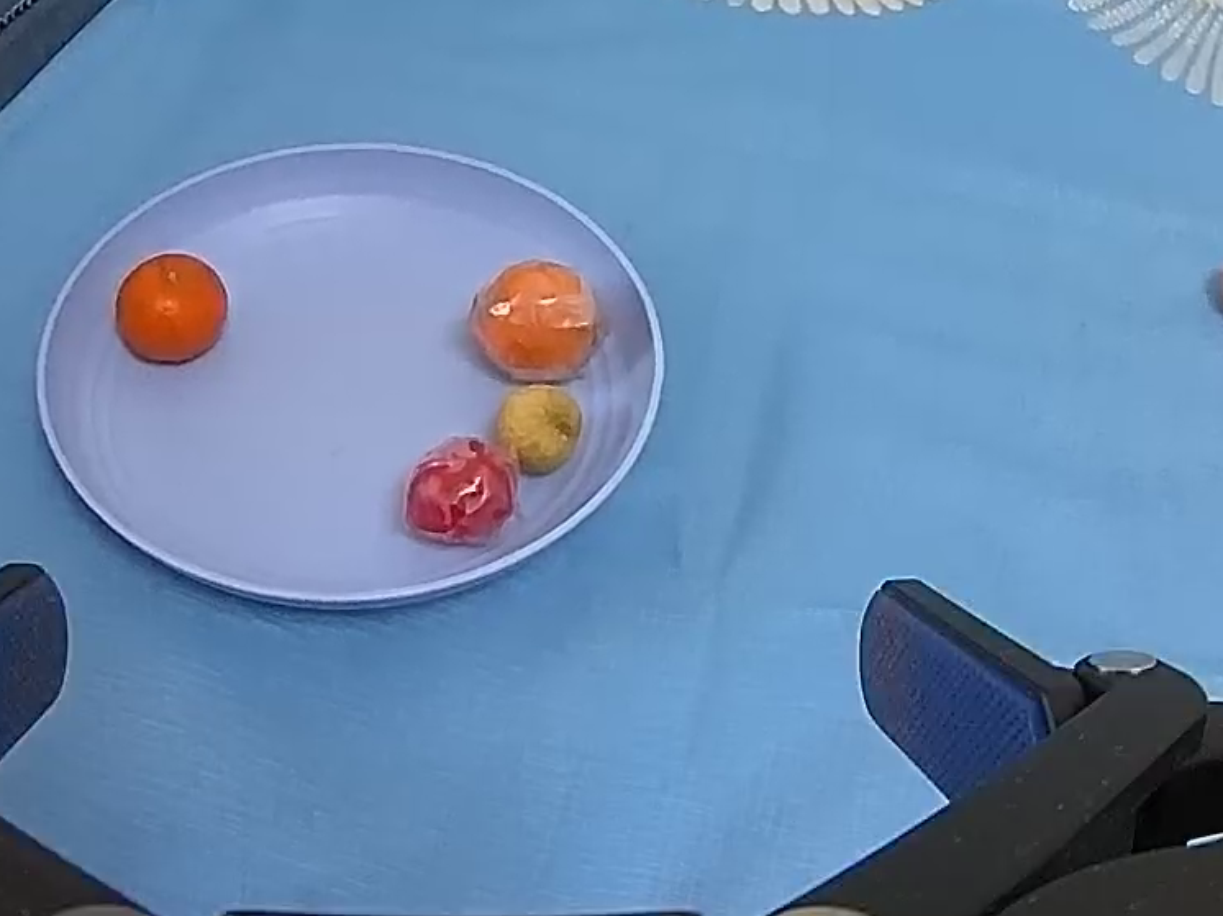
<question>Which half of the frame is the worse place to drop a tool that must not touch the part of the plate at (251, 466), right or left? Answer in JSON.</question>
<answer>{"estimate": "left"}</answer>
<question>Suppose a sheet of paper hides the photo's left half. Would most of the plate at (251, 466) be hidden? Answer in JSON.</question>
<answer>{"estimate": "yes"}</answer>
